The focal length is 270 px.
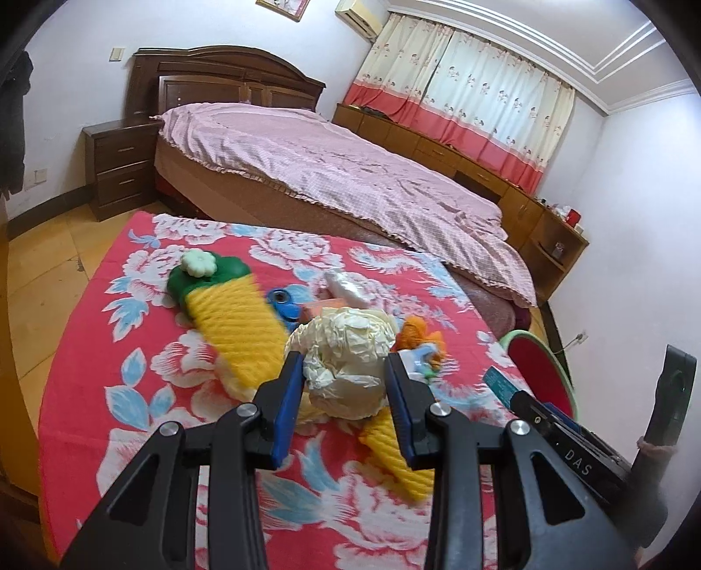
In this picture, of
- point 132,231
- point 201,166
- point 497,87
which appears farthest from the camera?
point 497,87

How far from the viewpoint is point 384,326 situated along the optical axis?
0.127 m

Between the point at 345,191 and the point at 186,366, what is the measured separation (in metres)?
0.789

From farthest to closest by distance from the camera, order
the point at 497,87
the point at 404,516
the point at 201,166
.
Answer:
the point at 497,87, the point at 201,166, the point at 404,516

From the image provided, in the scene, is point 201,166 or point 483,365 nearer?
point 483,365

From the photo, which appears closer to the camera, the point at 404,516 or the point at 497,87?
the point at 404,516

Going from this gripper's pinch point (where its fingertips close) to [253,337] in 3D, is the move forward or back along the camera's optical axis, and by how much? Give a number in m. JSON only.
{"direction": "forward", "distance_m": 0.043}

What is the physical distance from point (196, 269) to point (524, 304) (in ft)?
2.817

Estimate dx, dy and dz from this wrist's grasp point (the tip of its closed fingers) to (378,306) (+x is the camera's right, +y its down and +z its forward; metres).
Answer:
(0.040, -0.014, 0.213)

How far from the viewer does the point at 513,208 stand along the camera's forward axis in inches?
93.88

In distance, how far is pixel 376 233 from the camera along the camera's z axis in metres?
0.800

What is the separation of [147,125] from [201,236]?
1298 mm

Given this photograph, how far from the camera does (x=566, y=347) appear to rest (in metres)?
1.387

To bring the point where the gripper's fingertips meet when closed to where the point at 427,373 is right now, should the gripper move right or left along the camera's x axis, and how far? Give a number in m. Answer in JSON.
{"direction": "right", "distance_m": 0.076}

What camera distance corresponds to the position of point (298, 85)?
6.627 feet

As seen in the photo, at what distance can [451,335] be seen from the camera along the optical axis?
0.350 meters

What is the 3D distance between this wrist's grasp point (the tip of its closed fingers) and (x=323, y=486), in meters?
0.114

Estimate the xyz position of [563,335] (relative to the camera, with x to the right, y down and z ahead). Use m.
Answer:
(1.590, 0.333, 1.486)

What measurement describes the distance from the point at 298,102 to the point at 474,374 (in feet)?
8.967

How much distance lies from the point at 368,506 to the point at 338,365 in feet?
0.451

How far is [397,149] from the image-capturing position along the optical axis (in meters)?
2.785

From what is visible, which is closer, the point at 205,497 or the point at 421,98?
the point at 205,497

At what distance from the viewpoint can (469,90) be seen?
91.03 inches

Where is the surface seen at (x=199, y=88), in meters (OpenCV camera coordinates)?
(-0.992, -1.355, 1.220)

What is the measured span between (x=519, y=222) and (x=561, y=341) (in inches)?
55.13

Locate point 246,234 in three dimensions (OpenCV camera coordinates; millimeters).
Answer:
(-147, -81, 366)

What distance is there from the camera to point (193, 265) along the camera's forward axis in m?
0.226
